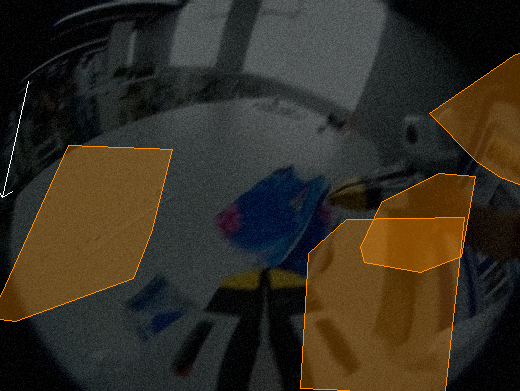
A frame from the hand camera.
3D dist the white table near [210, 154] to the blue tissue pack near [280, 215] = 45.8 cm.
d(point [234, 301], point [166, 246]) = 28.4 cm.
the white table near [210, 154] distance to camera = 54.6 cm.
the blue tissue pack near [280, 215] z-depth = 16.0 cm.
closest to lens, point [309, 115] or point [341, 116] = Point [309, 115].
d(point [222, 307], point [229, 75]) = 304.1 cm.
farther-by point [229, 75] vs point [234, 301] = 222.5 cm.
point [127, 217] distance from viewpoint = 29.3 cm.
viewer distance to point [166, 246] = 28.3 cm.
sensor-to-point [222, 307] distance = 6.4 cm.
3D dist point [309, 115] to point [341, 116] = 81.5 cm.
